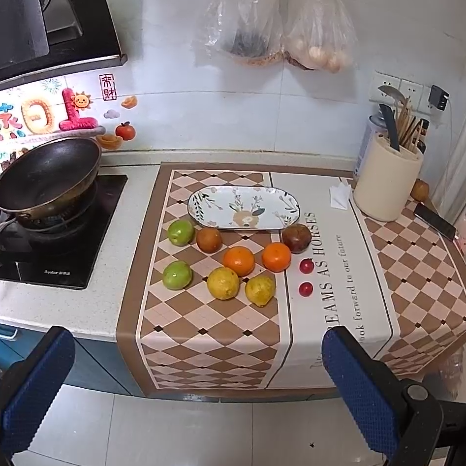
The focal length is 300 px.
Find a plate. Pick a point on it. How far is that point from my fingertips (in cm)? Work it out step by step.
Where the fingertips would meet: at (196, 318), depth ≈ 13.1 cm
Plate: at (215, 206), depth ≈ 76.6 cm
Ahead = object depth - fingertip depth = 76.6 - 13.1 = 63.5 cm
Right of the fingertips ≈ 4.6 cm
Down from the fingertips ≈ -12.0 cm
Total distance = √(ahead² + right² + down²) = √(63.5² + 4.6² + (-12.0)²) = 64.8 cm
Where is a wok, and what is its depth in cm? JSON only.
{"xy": [51, 175], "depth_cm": 77.8}
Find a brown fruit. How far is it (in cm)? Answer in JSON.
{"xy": [297, 237], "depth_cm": 62.7}
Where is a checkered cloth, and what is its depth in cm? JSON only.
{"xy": [431, 301], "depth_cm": 54.2}
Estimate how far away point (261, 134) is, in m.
0.829
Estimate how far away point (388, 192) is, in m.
0.654
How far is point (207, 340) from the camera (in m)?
0.534
